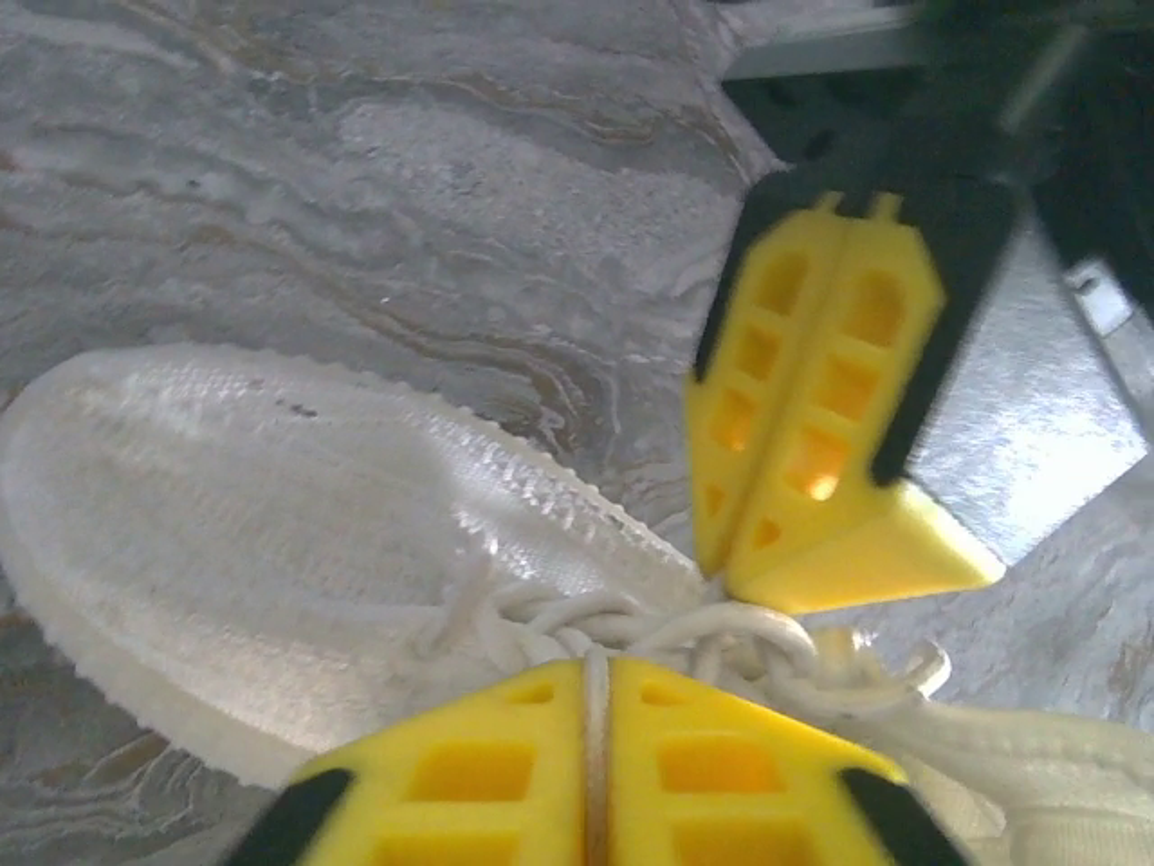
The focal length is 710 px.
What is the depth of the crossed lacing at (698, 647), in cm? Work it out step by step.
Physical size ≈ 9.5 cm
Opposite edges: (453, 597), (932, 695)
Size in the image = √((932 − 453)² + (695 − 597)²) = 489 px
Depth = focal length × physical size / size in the image = 710 × 9.5 / 489 = 13.8 cm
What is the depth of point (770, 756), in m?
0.066
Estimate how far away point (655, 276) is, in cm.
25.6
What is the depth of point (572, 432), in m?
0.215
